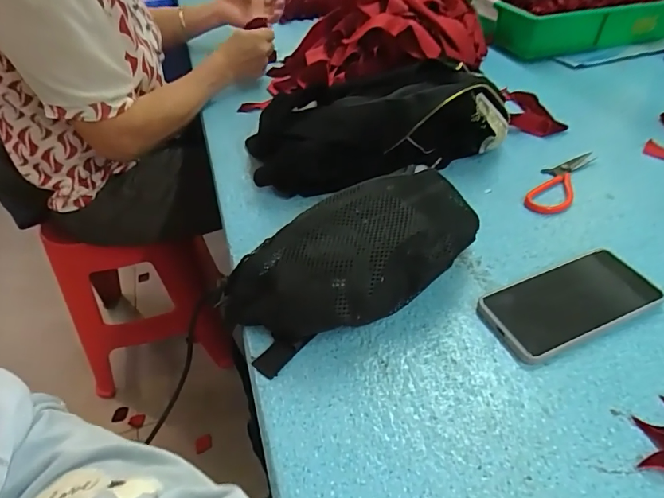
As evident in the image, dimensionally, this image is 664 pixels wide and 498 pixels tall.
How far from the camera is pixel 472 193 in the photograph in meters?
0.56

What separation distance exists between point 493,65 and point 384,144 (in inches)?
16.73

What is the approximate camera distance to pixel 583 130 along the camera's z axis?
65.5cm

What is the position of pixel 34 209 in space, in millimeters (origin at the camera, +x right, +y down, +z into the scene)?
(-546, -72, 821)

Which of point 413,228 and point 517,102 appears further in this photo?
point 517,102

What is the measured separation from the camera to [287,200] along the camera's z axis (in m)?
0.56

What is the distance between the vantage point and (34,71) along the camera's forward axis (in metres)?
0.56

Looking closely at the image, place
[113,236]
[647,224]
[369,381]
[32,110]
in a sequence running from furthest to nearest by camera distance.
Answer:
[113,236] → [32,110] → [647,224] → [369,381]

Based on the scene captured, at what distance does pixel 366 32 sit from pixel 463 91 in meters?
0.25

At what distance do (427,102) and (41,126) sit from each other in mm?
564

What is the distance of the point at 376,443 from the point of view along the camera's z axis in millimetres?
341

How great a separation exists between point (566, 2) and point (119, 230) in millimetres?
1021

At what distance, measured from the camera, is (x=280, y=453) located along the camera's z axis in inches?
13.31

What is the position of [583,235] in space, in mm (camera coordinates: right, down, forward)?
(278, -14, 493)

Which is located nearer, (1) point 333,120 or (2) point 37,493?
(2) point 37,493

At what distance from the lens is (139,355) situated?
1.17 m

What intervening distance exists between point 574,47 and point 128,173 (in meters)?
0.87

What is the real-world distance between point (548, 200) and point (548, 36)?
1.580 ft

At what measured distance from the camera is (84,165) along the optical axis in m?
0.73

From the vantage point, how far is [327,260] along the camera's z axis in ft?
1.25

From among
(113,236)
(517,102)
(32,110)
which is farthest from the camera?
(113,236)

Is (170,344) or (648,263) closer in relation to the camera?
(648,263)

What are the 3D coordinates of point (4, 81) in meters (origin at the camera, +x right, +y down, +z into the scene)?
(-0.450, -0.230, 0.614)
